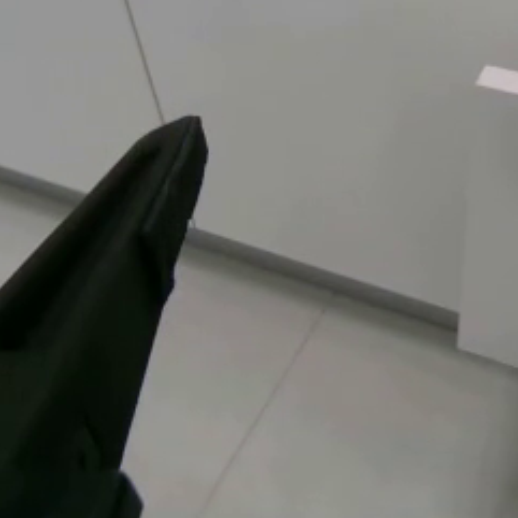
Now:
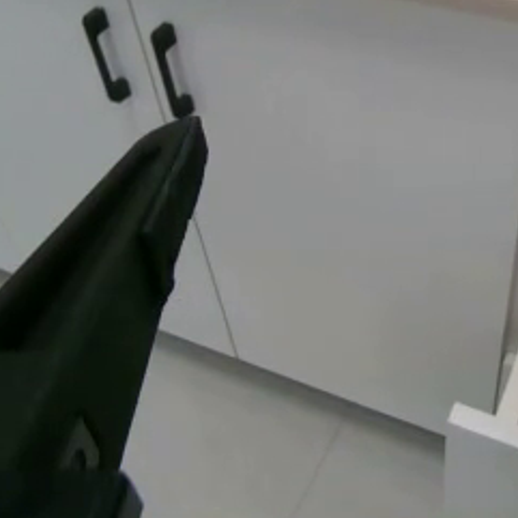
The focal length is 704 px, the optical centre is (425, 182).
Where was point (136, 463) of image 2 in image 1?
hidden
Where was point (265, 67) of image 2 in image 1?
out of view
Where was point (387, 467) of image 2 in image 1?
[383, 363]
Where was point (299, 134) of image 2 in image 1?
out of view
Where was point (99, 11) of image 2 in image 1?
out of view
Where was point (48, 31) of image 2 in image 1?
out of view
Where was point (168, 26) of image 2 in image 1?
out of view
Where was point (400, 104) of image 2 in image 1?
out of view
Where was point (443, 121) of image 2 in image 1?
out of view
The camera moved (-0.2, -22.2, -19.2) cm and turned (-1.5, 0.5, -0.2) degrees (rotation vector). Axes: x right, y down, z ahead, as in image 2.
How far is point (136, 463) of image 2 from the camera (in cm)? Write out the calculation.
Match in image 1: hidden, so can't triangulate
Estimated depth ≈ 101.1 cm
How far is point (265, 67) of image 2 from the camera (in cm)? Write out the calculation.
Match in image 1: out of view, so can't triangulate
Estimated depth ≈ 63.8 cm
